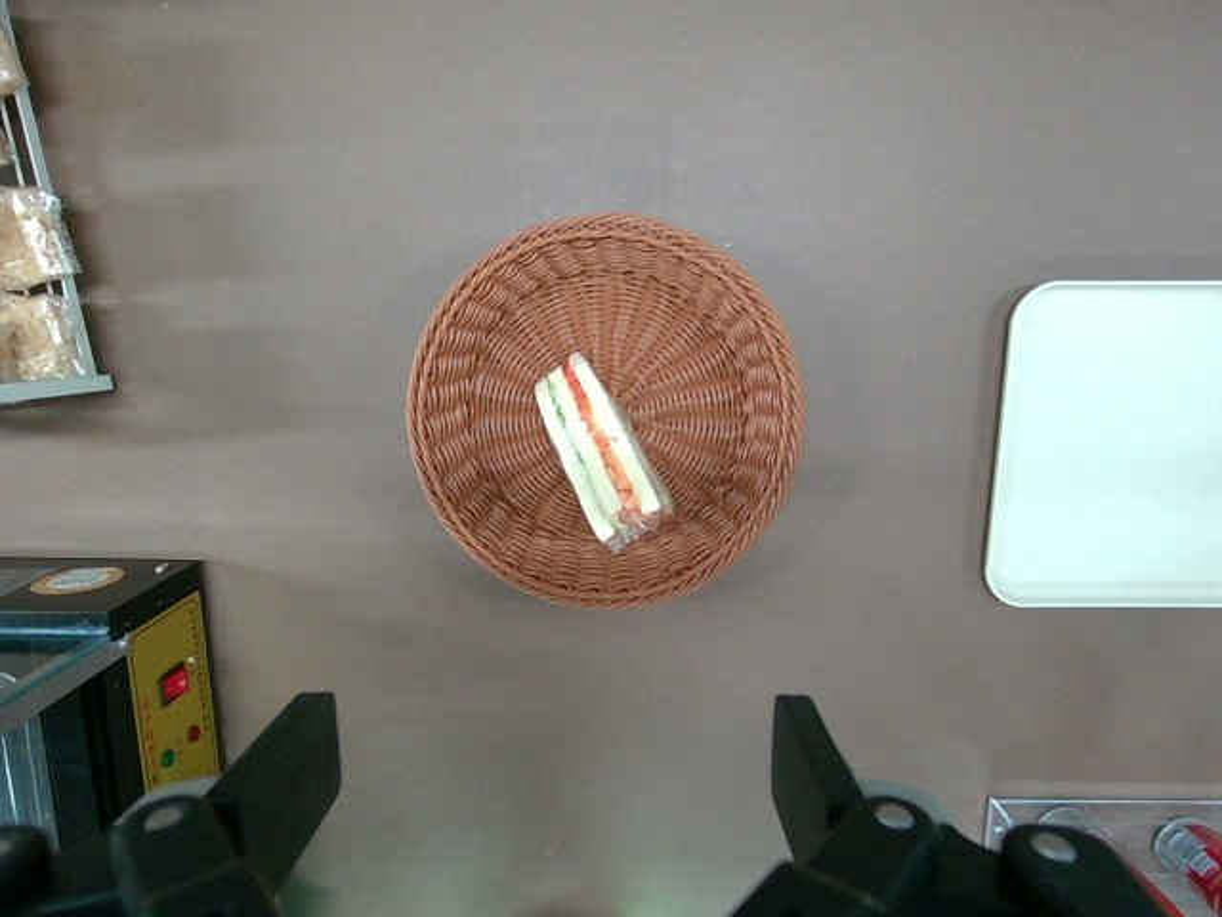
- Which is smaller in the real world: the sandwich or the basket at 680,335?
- the sandwich
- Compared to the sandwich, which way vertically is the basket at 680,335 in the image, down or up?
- up
